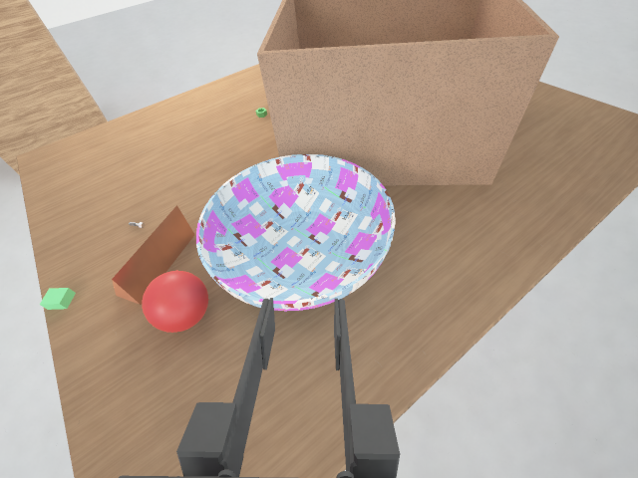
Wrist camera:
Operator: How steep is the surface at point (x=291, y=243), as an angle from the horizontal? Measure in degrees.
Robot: 0
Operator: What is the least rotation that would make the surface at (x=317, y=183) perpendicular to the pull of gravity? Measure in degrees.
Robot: 46
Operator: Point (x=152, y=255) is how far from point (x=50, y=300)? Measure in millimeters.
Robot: 136
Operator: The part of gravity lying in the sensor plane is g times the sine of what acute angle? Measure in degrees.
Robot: 39
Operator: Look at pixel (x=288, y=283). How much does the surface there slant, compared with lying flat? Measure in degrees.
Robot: 23
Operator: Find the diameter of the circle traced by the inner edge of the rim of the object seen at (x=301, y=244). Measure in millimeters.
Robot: 222
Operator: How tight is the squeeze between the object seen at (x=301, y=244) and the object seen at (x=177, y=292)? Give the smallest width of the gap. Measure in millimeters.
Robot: 16
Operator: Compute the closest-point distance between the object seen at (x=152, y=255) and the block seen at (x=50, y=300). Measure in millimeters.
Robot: 57
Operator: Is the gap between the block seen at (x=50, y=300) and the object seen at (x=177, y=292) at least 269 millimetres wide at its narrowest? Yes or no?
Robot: no
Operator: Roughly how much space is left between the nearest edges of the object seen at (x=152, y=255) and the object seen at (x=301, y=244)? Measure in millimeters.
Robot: 47
